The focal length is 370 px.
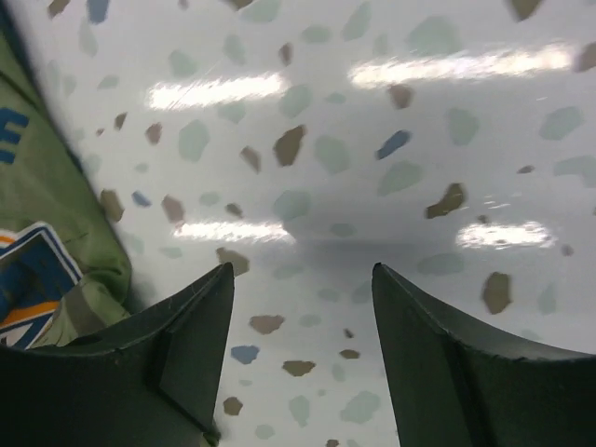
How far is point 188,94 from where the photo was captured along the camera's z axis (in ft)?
0.570

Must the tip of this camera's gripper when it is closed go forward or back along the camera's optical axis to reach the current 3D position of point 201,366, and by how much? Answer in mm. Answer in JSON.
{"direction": "back", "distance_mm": 46}

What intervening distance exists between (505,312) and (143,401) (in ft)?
0.504

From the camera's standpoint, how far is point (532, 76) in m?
0.135

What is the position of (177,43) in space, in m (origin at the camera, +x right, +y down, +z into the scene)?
(-0.059, -0.086, 0.168)

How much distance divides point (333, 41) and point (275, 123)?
42 millimetres

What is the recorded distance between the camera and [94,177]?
202 millimetres

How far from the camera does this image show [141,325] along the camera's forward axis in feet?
0.276

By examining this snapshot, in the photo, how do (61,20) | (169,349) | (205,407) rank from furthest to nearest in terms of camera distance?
(61,20)
(205,407)
(169,349)

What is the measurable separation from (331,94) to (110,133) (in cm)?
12.0

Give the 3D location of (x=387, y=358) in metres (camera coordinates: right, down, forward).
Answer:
(0.028, 0.044, 0.123)

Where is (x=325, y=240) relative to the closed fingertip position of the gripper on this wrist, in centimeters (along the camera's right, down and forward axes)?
(1.1, -1.2, 2.7)

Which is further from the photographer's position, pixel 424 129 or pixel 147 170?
pixel 147 170

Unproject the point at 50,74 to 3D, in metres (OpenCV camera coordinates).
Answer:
(-0.134, -0.081, 0.191)

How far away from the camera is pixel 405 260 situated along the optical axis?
169 mm

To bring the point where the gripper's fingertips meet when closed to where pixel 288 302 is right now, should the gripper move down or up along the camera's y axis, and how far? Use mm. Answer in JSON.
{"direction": "down", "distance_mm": 20}

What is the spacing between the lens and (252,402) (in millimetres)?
220

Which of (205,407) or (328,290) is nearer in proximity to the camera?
(205,407)

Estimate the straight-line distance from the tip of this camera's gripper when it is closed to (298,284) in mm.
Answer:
40

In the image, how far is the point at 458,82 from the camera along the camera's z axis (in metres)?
0.142

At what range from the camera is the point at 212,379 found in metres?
0.116

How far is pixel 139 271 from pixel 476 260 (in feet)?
0.594

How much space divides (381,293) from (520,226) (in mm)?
69

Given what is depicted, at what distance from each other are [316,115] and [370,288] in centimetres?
8.4

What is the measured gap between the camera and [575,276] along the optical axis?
15.1 centimetres

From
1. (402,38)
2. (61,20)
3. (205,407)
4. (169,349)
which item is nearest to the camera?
(169,349)

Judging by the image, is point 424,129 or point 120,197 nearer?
point 424,129
